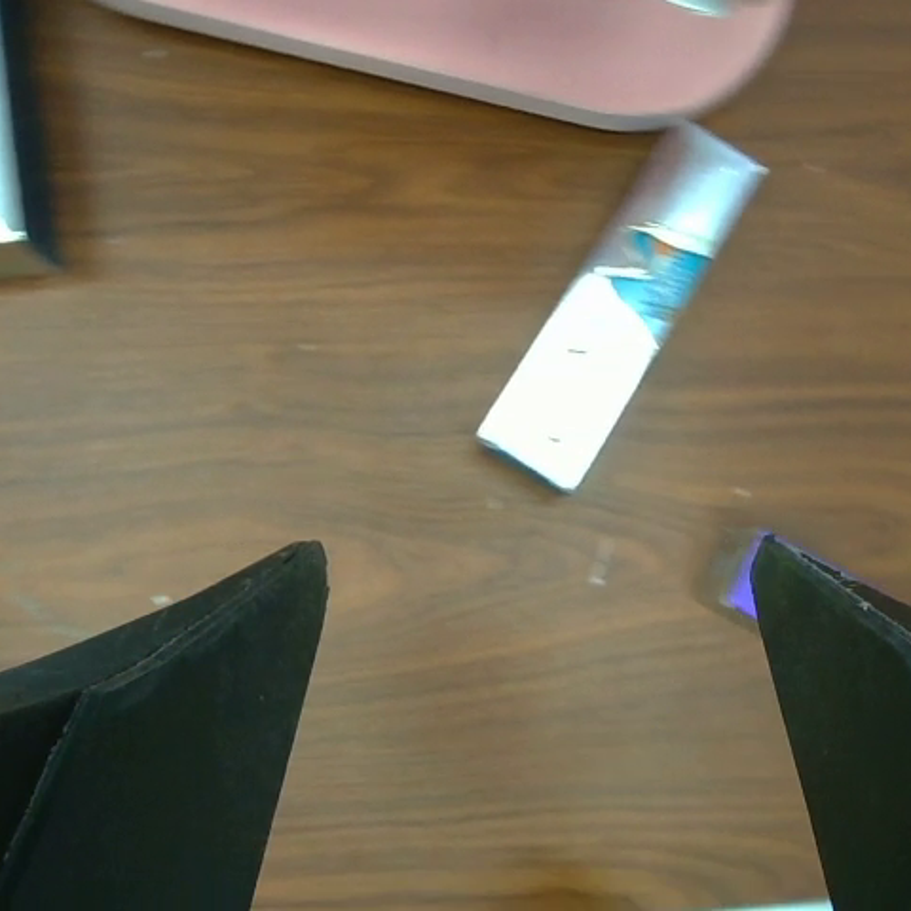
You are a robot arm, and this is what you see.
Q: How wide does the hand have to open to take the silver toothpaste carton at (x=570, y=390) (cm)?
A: 5.0
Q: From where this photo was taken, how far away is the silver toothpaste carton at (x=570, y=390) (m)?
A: 0.342
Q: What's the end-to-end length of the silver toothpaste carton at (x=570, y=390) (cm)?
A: 18.4
